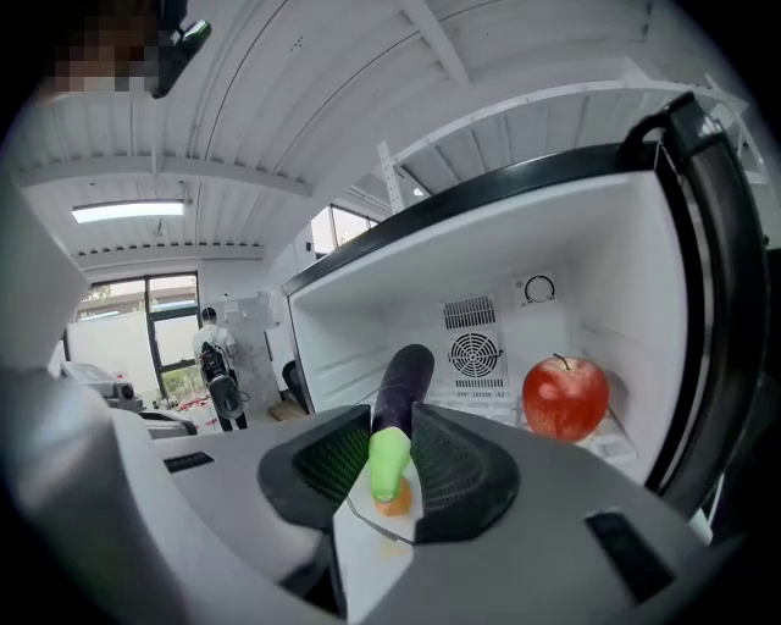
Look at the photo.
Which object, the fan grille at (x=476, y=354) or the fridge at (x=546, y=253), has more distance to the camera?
Between the fan grille at (x=476, y=354) and the fridge at (x=546, y=253), the object deeper in the scene is the fan grille.
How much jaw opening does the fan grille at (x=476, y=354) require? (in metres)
To fit around the fan grille at (x=476, y=354), the fingers should spread 0.082 metres.
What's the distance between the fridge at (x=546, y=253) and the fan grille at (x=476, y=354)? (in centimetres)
The estimated distance from the fan grille at (x=476, y=354) to the fridge at (x=546, y=253) is 18.9 centimetres.
